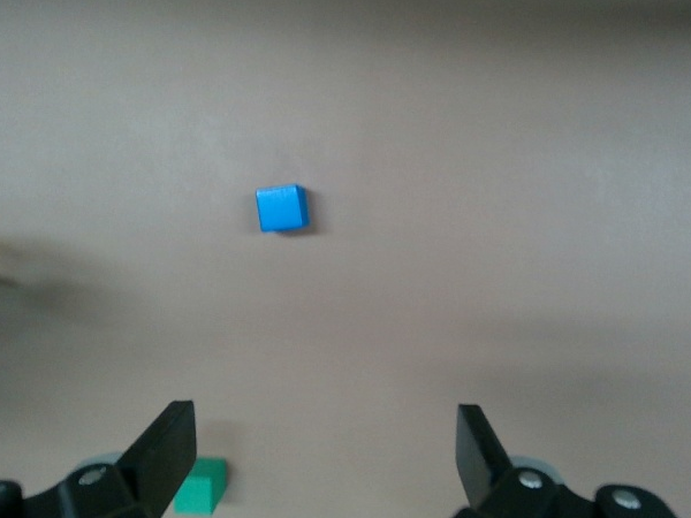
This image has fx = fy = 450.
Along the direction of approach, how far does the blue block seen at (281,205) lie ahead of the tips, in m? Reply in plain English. The approach-axis offset between the TCP and the blue block seen at (281,205) is 0.358 m.
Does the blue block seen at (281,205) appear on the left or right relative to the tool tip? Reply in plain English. To reach the blue block seen at (281,205), the hand has to go left.
